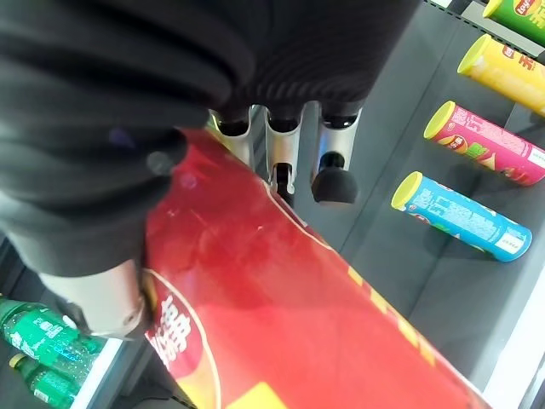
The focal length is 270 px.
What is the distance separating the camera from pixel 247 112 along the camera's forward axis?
12.7cm

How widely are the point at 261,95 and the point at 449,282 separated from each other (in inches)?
25.40

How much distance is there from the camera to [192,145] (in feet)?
0.366

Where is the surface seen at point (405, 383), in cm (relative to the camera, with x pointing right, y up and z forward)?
(4.2, -4.7, 7.7)

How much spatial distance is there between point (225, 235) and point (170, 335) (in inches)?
1.45

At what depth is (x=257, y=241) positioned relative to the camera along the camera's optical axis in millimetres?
95

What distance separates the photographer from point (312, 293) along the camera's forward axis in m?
0.087

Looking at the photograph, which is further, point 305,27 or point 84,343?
point 84,343

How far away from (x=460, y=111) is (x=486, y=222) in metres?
0.192

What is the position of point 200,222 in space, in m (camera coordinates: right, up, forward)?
(-0.020, -0.002, 0.097)

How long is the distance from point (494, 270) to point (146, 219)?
2.031 feet

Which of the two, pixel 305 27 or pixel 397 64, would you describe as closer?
pixel 305 27

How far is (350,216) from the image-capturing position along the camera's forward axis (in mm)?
637

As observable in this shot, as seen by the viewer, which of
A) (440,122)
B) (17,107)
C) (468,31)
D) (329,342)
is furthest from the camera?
(468,31)

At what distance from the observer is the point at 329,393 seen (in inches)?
2.95

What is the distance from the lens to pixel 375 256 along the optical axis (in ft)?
2.060

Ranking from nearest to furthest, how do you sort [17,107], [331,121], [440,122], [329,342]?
1. [17,107]
2. [329,342]
3. [331,121]
4. [440,122]

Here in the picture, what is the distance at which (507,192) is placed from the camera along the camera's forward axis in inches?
20.83

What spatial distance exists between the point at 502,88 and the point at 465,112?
0.102 meters

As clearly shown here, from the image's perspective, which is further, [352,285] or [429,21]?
[429,21]

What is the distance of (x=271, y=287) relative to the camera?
0.087 metres

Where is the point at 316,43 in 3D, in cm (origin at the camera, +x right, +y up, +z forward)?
(1.4, 4.1, 6.3)
